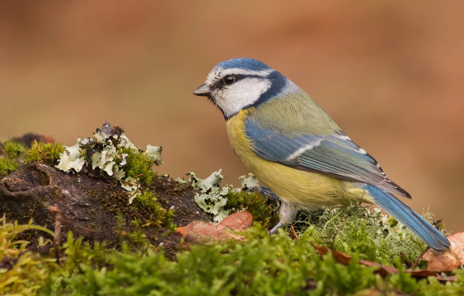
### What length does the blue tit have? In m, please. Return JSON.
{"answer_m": 0.125}

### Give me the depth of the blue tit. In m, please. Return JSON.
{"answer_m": 0.246}

